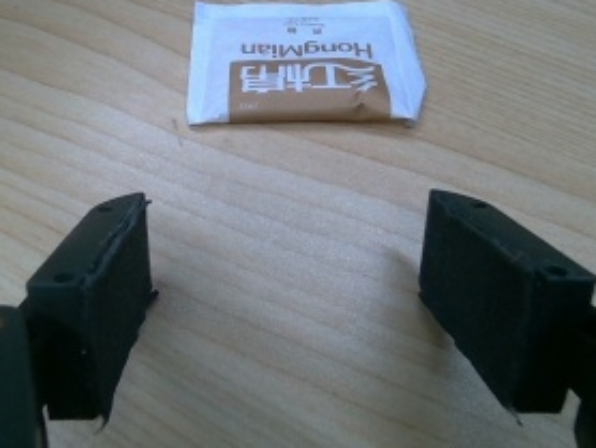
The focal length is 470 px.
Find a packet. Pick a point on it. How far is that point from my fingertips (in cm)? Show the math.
Where the fingertips would meet: at (284, 217), depth: about 11.2 cm
Packet: at (294, 63), depth: about 13.4 cm
Ahead = object depth - fingertip depth = 13.4 - 11.2 = 2.2 cm
Right of the fingertips: about 0.5 cm
Down from the fingertips: about -4.3 cm
Straight-line distance = sqrt(ahead^2 + right^2 + down^2) = sqrt(2.2^2 + 0.5^2 + (-4.3)^2) = 4.9 cm
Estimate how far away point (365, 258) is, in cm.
11.0
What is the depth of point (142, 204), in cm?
8.8
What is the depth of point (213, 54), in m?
0.140
